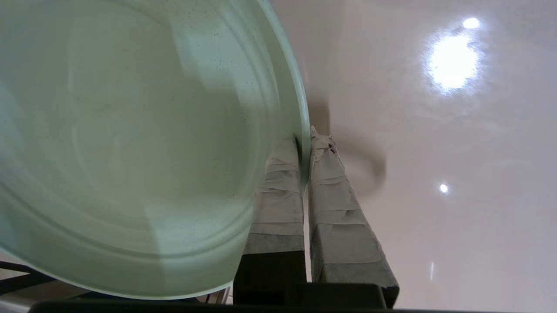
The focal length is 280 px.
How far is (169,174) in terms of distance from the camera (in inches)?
6.85

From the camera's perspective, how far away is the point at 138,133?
0.168 m

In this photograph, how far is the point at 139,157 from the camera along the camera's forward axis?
17.2 centimetres

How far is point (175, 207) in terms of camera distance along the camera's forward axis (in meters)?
0.177

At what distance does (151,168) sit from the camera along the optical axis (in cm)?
17.4
